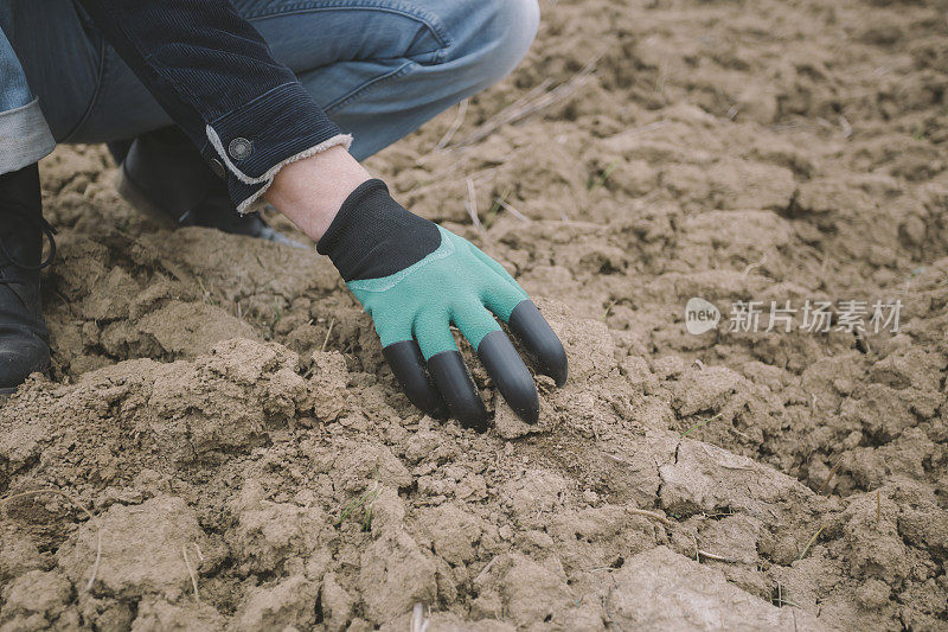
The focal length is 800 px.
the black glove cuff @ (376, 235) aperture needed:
87 millimetres
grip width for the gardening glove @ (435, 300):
105 millimetres
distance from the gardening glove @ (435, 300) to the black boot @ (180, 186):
337 millimetres
